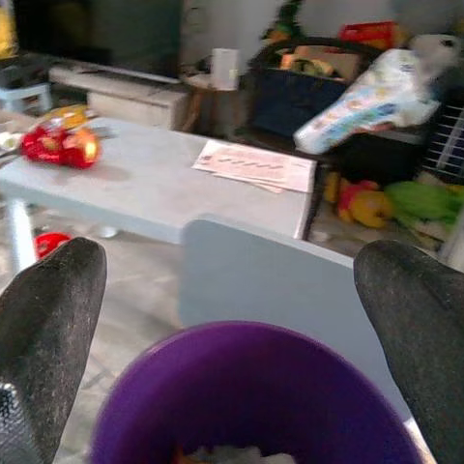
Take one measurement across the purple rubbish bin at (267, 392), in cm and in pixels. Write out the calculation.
Actual size ≈ 26.1 cm
Opposite edges: (111, 392), (378, 392)
Size in pixels = 378 − 111 = 267 px
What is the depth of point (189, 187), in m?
0.978
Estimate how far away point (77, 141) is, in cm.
95.8
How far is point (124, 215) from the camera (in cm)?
86.0
